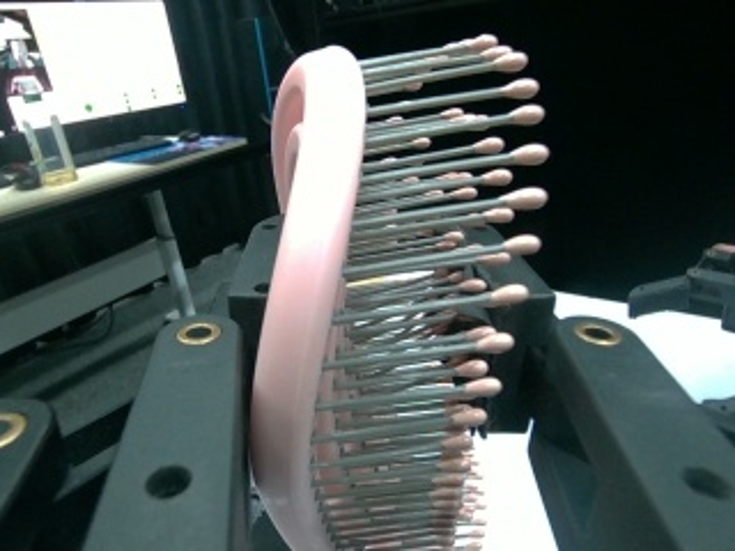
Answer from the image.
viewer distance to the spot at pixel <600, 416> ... 0.2 feet
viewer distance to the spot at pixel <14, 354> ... 5.9 feet
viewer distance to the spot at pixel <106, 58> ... 5.0 feet
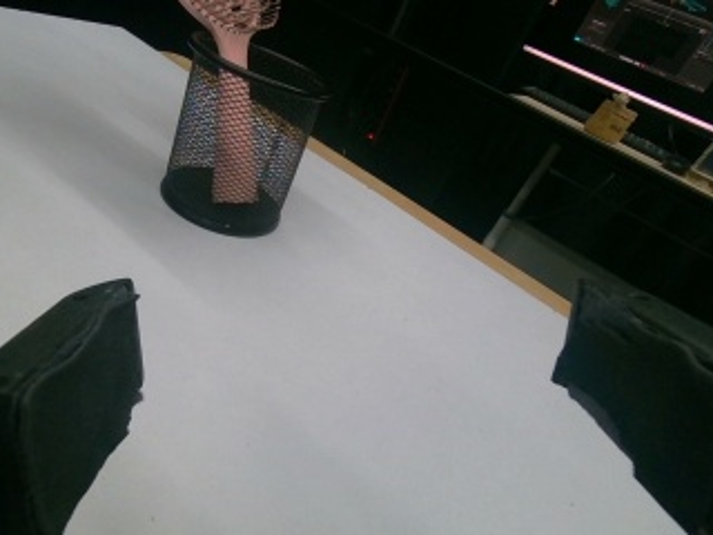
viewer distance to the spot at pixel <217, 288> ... 0.8 feet
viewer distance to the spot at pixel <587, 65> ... 4.8 feet
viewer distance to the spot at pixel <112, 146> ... 1.1 feet
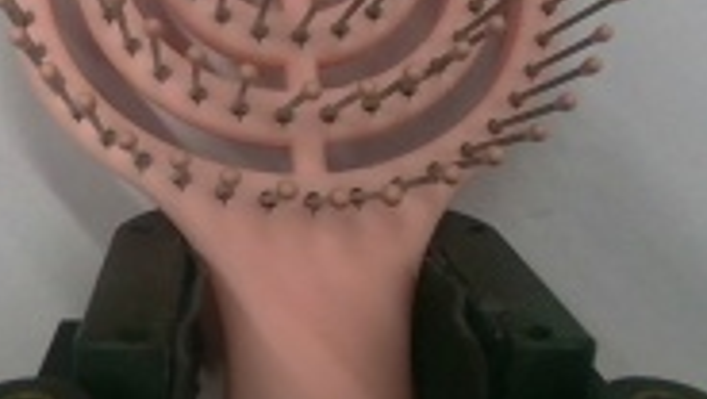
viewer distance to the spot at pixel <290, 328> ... 0.3 feet
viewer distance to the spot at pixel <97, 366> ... 0.2 feet
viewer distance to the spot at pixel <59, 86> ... 0.3 feet
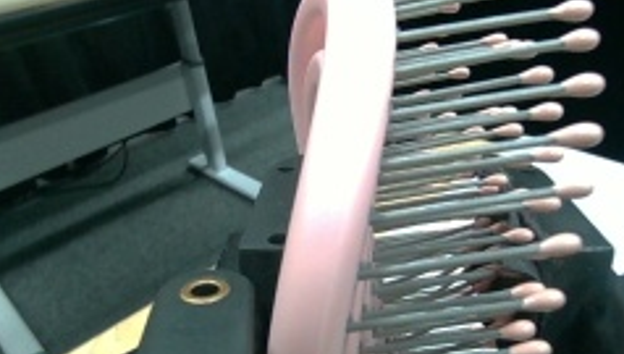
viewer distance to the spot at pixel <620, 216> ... 1.4 feet
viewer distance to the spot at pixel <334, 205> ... 0.2 feet
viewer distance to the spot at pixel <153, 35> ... 6.5 feet
